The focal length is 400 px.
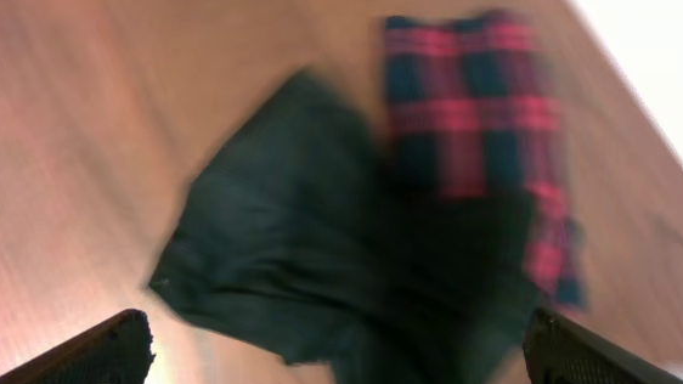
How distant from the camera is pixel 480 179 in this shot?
0.397m

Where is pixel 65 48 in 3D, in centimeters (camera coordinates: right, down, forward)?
(-23.4, -12.2, 32.3)

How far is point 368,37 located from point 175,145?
22.3 cm

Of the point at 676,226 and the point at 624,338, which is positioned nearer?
the point at 624,338

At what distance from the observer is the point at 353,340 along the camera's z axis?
0.332m

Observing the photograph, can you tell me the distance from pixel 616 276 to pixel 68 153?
54.8cm

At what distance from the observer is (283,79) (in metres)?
0.373

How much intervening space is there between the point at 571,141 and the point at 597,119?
5.3 centimetres

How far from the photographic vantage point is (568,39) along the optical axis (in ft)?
1.614

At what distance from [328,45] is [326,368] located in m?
0.302

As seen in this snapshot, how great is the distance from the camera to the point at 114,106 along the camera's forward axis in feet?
1.066

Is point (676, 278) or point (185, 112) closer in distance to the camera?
point (185, 112)

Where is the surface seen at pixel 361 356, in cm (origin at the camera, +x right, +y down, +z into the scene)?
(1.6, 13.8, 33.1)

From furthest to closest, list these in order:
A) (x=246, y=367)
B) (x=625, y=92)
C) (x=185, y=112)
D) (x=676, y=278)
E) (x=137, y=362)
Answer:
(x=625, y=92), (x=676, y=278), (x=185, y=112), (x=246, y=367), (x=137, y=362)

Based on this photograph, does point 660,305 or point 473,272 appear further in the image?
point 660,305

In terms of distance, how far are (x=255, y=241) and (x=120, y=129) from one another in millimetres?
147

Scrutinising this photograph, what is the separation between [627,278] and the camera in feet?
1.438

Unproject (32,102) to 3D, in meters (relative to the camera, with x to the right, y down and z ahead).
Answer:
(-0.250, -0.072, 0.308)

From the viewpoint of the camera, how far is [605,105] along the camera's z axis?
48.6 cm

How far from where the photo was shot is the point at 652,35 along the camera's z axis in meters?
0.486

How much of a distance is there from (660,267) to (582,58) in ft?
0.859

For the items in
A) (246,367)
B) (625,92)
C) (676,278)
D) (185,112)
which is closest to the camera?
(246,367)

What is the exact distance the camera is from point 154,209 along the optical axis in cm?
31.7
